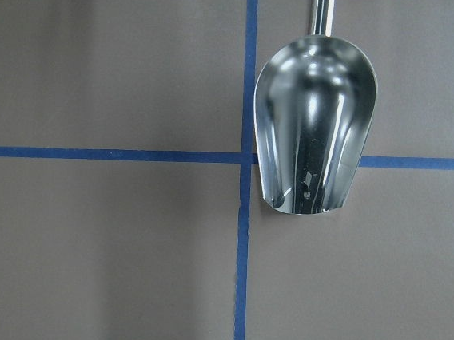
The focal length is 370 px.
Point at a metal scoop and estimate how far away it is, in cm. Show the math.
Position in the image: (316, 88)
Edges: (254, 105), (373, 105)
Size in the image = 373 - 254 = 119 px
True size ≈ 9.5 cm
Depth = focal length * true size / size in the image = 370 * 9.5 / 119 = 29.5 cm
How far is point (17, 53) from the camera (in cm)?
35.5
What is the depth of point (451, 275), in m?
0.33
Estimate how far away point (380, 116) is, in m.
0.33
